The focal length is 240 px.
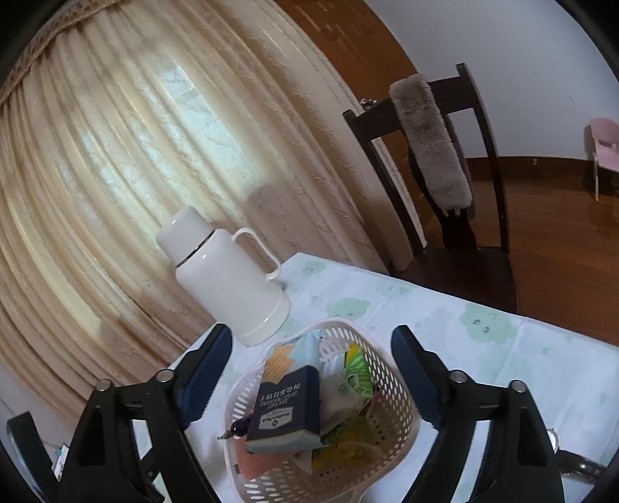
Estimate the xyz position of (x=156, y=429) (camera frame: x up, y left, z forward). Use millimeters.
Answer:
(-50, 47, 47)

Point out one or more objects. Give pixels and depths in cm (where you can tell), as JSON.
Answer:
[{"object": "basket", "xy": [406, 394]}, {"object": "chair", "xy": [459, 233], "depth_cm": 64.0}, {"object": "thermos", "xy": [228, 279], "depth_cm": 33.9}]

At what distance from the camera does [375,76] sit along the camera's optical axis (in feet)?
3.85

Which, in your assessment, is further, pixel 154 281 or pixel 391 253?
pixel 391 253

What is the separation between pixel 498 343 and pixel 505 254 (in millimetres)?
555

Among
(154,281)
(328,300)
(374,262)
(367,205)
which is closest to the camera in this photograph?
(328,300)

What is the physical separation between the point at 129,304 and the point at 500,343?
104.4cm

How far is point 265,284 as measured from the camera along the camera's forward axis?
38.3cm

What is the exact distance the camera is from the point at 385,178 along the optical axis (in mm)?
685

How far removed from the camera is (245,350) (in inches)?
15.25

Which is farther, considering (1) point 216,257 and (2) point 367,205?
(2) point 367,205

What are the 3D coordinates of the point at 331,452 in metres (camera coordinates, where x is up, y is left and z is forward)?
(-0.143, -0.016, 0.136)

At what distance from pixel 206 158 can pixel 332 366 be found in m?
0.85

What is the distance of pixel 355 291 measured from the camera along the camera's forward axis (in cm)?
34.8

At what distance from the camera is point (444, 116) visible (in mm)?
444

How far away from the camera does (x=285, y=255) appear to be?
100.0 centimetres

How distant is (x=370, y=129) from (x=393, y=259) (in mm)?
799

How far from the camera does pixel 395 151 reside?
1.28 meters
